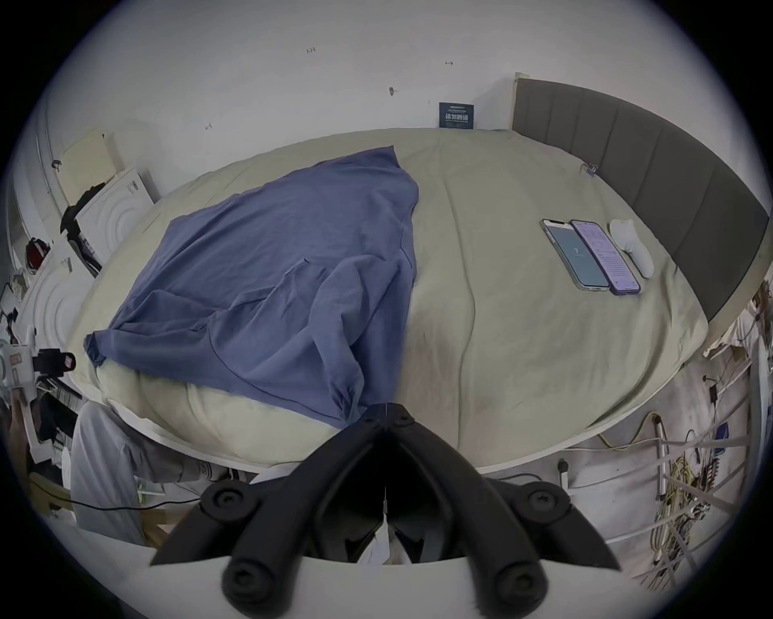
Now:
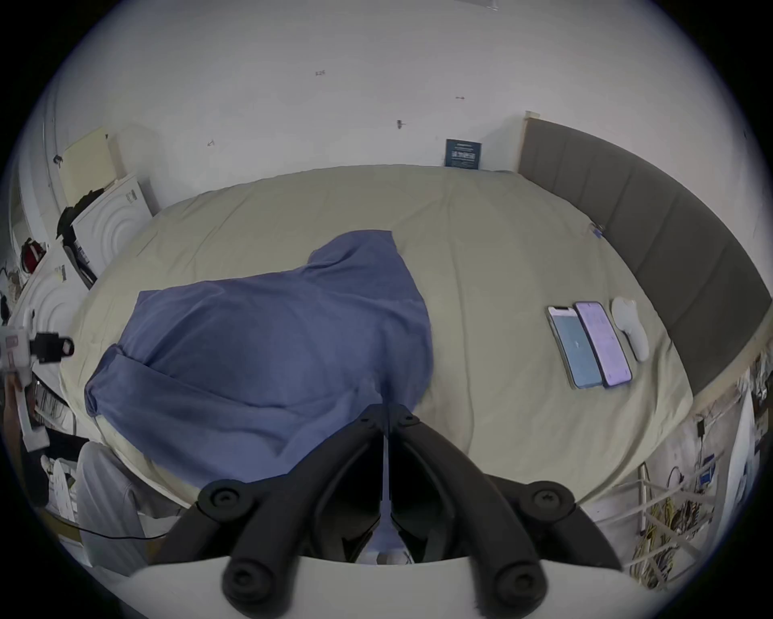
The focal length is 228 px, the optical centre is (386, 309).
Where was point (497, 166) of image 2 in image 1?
[491, 125]
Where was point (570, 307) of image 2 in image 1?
[566, 223]
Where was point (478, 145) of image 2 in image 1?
[471, 107]
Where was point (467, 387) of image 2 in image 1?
[465, 275]
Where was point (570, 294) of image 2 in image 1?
[566, 214]
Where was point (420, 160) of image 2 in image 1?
[414, 123]
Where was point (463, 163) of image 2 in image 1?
[457, 124]
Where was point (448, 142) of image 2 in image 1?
[441, 105]
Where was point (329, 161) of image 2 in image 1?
[325, 131]
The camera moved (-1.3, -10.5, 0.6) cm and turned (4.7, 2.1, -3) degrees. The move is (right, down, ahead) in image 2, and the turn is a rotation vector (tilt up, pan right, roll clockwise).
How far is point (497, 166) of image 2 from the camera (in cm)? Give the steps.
Same point in image 1: (491, 125)
Lens distortion: too large to triangulate
Estimated depth ≈ 92.8 cm
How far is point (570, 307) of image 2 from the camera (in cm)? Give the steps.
Same point in image 1: (566, 223)
Lens distortion: too large to triangulate
Estimated depth ≈ 31.8 cm
